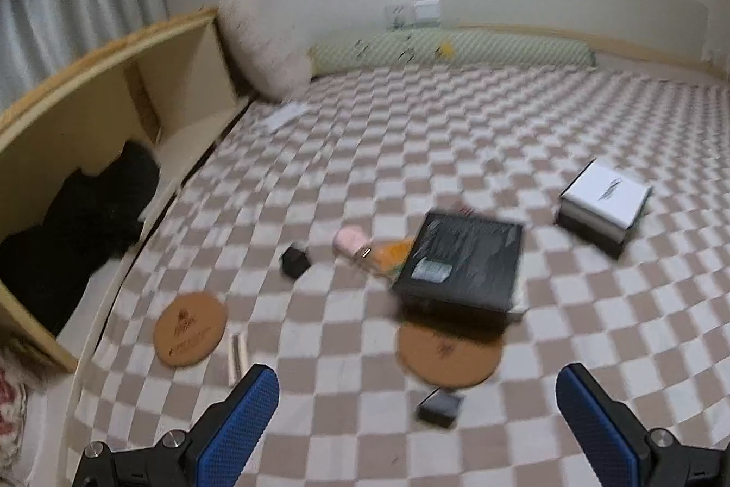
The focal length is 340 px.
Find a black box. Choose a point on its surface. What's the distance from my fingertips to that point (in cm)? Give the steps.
Where the fingertips would meet: at (414, 359), depth: about 13.1 cm
Black box: at (458, 273), depth: about 28.0 cm
Ahead = object depth - fingertip depth = 28.0 - 13.1 = 14.9 cm
Right of the fingertips: about 3.7 cm
Down from the fingertips: about -3.4 cm
Straight-line distance = sqrt(ahead^2 + right^2 + down^2) = sqrt(14.9^2 + 3.7^2 + (-3.4)^2) = 15.7 cm
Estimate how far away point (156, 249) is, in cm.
37.3
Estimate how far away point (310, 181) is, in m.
0.460
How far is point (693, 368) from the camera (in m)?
0.235
